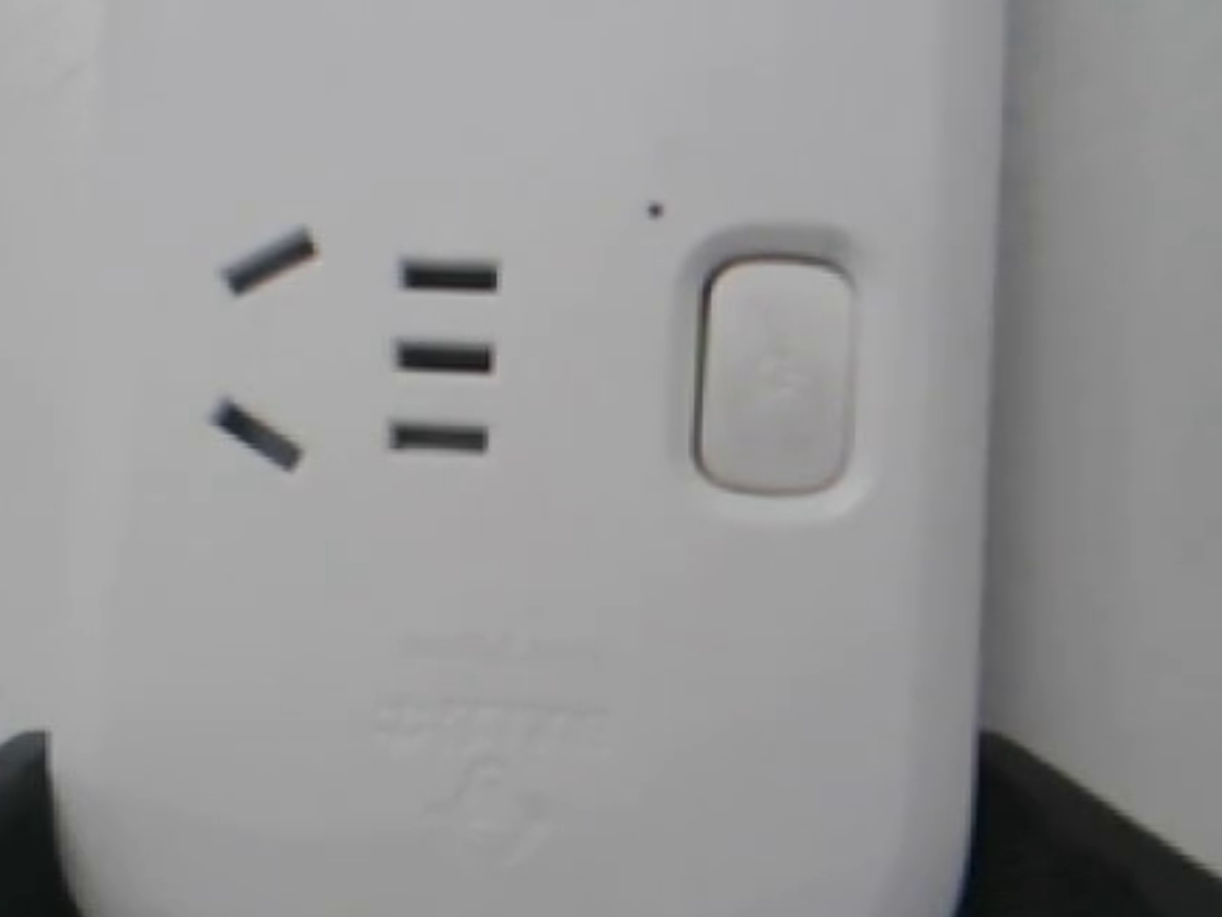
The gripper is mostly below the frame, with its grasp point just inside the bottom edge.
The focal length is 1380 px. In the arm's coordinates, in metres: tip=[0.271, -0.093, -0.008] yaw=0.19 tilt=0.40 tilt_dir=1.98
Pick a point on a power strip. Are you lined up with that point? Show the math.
Power strip: pixel (534, 616)
Going straight down, the gripper lands at: (519, 891)
Error right in the image ≈ 0.002 m
Error up in the image ≈ 0.024 m
Image right, in the arm's axes = (cos(yaw), sin(yaw)) = (cos(0.19), sin(0.19)) = (0.982, 0.189)
Image up, in the arm's axes = (-sin(yaw), cos(yaw)) = (-0.189, 0.982)
Move = error right * image right + error up * image up = 0.002 * (0.982, 0.189) + 0.024 * (-0.189, 0.982) = (-0.003, 0.024) m
New position = tip + move = (0.271, -0.093) + (-0.003, 0.024) = (0.268, -0.069) m
Distance to move = sqrt((-0.003)^2 + 0.024^2) = 0.024 m
Lined up (within 0.02 m)? 0.024 >= 0.02, so no
